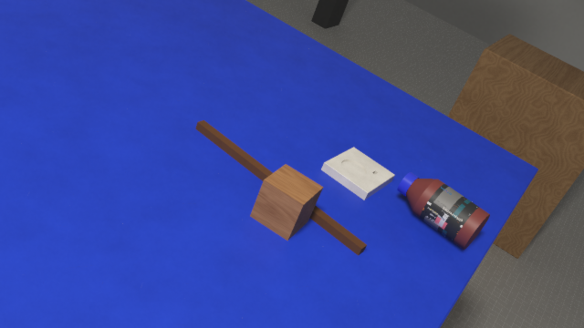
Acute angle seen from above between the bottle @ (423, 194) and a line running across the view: 39 deg
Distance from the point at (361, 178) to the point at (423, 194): 3.4 inches
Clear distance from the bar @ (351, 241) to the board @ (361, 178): 3.4 inches
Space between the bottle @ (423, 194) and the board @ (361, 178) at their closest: 0.9 inches
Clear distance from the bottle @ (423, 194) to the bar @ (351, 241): 4.4 inches
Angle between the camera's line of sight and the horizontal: 32 deg
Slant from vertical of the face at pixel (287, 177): 90 deg
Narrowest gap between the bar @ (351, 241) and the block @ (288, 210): 0.3 inches
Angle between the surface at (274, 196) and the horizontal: 90 deg
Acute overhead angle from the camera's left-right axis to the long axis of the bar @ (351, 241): 39 deg
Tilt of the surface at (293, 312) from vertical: 90 deg
